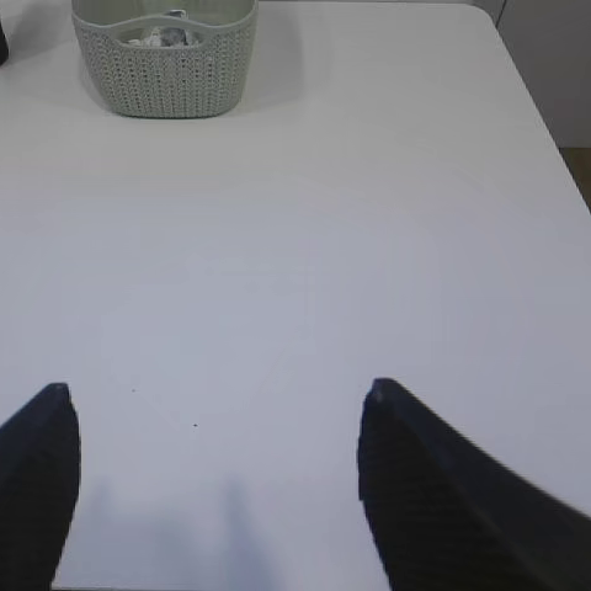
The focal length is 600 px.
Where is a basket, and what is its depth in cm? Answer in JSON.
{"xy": [192, 80], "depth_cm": 50.1}
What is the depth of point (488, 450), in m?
0.351
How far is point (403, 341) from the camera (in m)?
0.396
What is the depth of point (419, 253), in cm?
44.4
